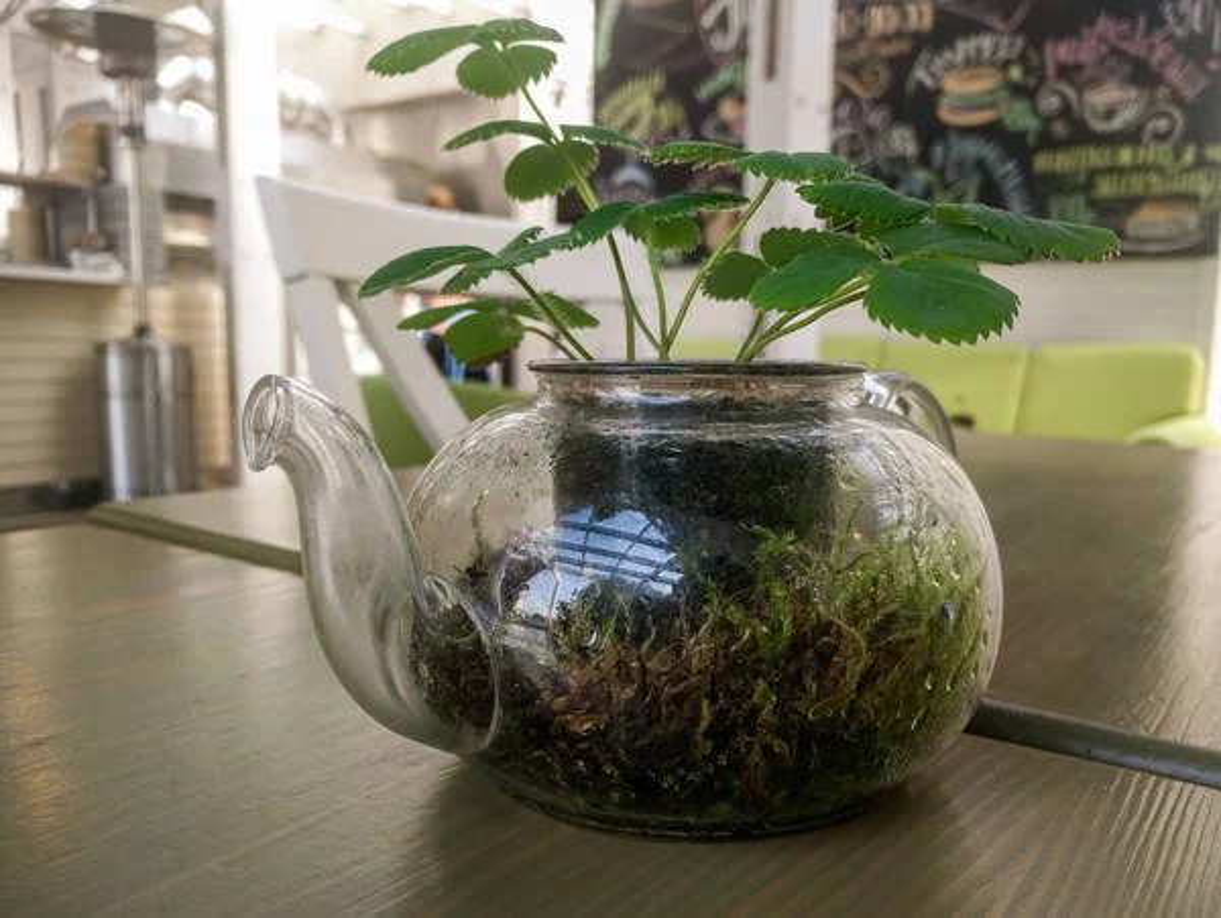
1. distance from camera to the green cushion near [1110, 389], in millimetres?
4773 millimetres or so.
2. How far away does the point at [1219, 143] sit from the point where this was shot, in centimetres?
468.5 centimetres from the camera.
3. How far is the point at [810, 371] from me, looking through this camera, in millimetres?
The depth is 1328 millimetres.
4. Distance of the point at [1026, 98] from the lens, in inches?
It's roughly 199.0 inches from the lens.
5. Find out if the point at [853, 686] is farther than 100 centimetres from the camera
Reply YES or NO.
YES
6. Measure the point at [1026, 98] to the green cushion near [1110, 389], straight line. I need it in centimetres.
Estimated: 104.6 centimetres.
